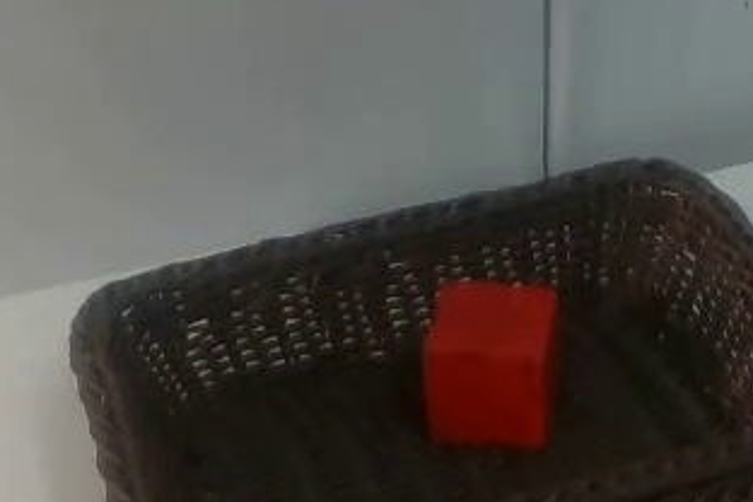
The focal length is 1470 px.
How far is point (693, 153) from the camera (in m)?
0.812
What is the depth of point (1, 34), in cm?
61.6
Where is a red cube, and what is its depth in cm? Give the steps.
Position in the image: (493, 341)
Endpoints: (491, 283), (491, 445)
Size in pixels = 445 - 283 = 162 px
Actual size ≈ 6.6 cm
Distance = focal length * actual size / size in pixels = 1470 * 6.6 / 162 = 59.9 cm
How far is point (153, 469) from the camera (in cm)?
54.2
